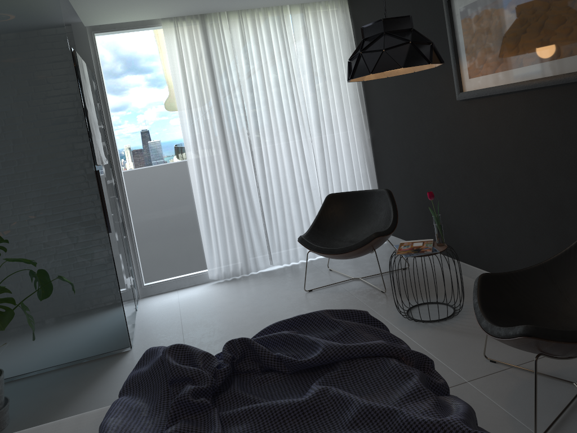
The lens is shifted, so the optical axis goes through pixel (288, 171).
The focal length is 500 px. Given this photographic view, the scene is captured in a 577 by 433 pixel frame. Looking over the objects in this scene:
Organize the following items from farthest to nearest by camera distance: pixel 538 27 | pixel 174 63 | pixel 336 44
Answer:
pixel 336 44 → pixel 174 63 → pixel 538 27

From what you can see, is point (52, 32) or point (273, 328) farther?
point (52, 32)

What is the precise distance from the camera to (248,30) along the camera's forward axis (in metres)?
4.73

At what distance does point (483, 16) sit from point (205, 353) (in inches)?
101

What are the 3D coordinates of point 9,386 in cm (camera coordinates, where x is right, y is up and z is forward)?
(-180, -138, 321)

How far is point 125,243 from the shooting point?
445cm

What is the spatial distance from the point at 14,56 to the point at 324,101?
108 inches

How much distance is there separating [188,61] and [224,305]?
7.24 ft

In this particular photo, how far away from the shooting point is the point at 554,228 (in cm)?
284

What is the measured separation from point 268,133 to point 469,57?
2.09 metres

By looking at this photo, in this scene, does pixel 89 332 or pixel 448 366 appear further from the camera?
pixel 89 332

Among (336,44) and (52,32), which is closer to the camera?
(52,32)

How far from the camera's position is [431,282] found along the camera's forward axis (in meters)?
3.81

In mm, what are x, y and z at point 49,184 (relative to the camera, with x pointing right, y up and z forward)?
(-1580, -80, 3296)

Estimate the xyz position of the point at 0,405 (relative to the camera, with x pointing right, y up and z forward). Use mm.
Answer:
(-1553, -1261, 2687)

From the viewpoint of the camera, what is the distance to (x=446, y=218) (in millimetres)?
3949

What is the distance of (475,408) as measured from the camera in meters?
2.19

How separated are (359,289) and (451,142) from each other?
4.38 feet

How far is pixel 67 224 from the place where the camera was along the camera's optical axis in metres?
3.33

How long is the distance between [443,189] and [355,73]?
1.42 metres

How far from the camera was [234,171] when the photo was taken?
15.6 feet

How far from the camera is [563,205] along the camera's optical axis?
275cm

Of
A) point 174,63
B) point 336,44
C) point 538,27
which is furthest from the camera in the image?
point 336,44
